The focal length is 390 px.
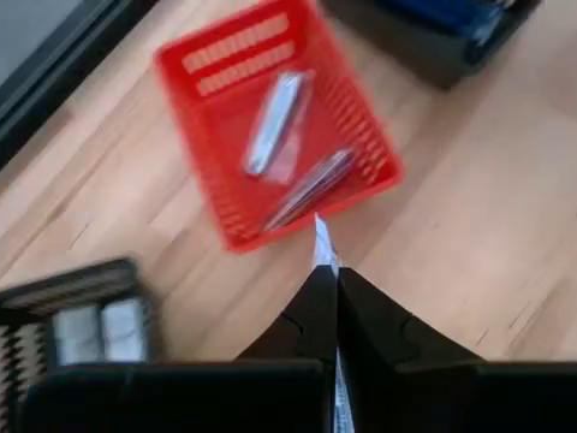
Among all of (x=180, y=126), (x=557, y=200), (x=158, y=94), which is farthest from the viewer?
(x=158, y=94)

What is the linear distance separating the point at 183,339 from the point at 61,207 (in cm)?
14.0

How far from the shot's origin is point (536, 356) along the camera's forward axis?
0.788 feet

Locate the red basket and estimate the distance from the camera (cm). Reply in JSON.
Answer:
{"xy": [216, 205], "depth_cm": 23.2}

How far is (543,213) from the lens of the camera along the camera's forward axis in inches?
10.22

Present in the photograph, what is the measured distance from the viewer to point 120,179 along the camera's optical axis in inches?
11.83

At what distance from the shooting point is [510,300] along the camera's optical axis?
0.249 metres

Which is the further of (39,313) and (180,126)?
(39,313)

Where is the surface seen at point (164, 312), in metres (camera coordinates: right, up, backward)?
(-0.087, -0.067, -0.274)

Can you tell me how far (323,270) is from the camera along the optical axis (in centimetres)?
10.3

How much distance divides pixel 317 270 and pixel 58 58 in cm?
31.4

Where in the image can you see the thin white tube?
(325, 245)

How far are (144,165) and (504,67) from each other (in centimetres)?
28.2

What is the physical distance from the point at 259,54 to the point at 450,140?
15.3 centimetres

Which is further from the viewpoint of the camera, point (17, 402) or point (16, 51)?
point (16, 51)

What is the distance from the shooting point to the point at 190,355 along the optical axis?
265 millimetres

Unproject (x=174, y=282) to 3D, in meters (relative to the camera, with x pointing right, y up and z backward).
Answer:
(-0.080, -0.046, -0.278)

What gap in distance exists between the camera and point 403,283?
26.0cm

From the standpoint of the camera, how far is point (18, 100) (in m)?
0.306
